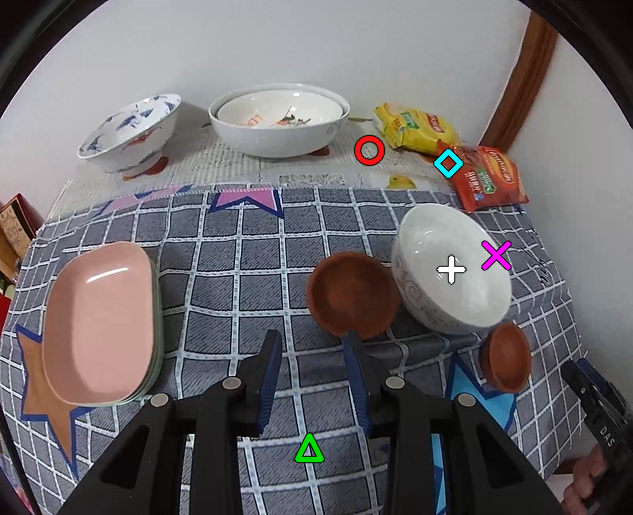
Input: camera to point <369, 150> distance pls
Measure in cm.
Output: 33.8cm
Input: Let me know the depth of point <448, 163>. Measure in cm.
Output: 29.1cm
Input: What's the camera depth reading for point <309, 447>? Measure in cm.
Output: 14.9cm
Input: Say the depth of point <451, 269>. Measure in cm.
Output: 21.6cm
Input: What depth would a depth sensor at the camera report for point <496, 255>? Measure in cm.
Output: 18.9cm
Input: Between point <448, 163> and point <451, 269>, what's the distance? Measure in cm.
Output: 18.7cm
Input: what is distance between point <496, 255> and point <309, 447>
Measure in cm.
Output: 23.8cm
